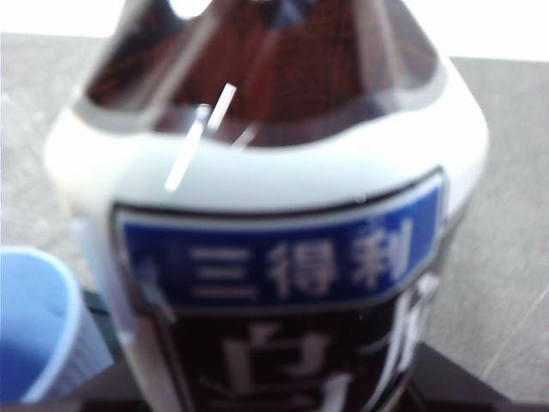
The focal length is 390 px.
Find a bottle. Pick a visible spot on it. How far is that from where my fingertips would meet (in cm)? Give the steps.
Where the fingertips would meet: pixel (284, 297), depth ~ 12.3 cm
Bottle: pixel (266, 163), depth ~ 13.2 cm
Forward = object depth - fingertip depth = 13.2 - 12.3 = 0.9 cm
Right of the fingertips ~ -0.6 cm
Down from the fingertips ~ -4.4 cm
Straight-line distance = sqrt(forward**2 + right**2 + down**2) = sqrt(0.9**2 + (-0.6)**2 + (-4.4)**2) = 4.5 cm
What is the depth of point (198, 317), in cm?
10.2
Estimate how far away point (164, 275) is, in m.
0.097
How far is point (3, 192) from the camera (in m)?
0.352
